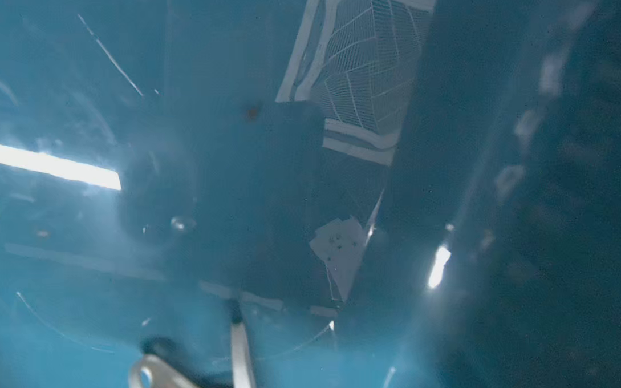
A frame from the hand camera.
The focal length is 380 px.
Guess how far the spot at pixel <361, 275> is from the lens.
Roughly 10.4 cm
For this image, is the camera closer to the spot at pixel <158, 370> or not, when compared with the spot at pixel <418, 68>? Return a boolean.
False
Looking at this photo, what's the depth of the spot at pixel <361, 20>?
Roughly 7.3 cm
So how far away from us is the spot at pixel <317, 126> in this picture?
Roughly 8.1 cm
Check: the spot at pixel <435, 182> nearer than 20 cm to camera? Return a boolean.
True
distance from the spot at pixel <361, 20> to the spot at pixel <251, 224>?
Roughly 4.7 cm
Compute the depth of the spot at pixel <251, 224> in camera coordinates.
Roughly 9.0 cm
